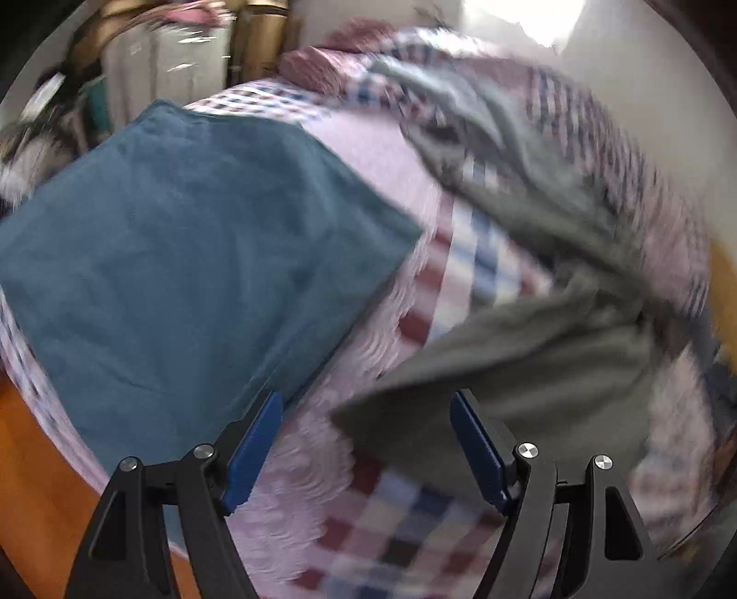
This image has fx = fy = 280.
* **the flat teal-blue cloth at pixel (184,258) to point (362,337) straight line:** 12 cm.
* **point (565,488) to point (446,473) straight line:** 10 cm.
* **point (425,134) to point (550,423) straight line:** 53 cm.
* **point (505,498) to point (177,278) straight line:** 18 cm.
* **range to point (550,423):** 16 cm.
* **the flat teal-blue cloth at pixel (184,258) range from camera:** 14 cm.
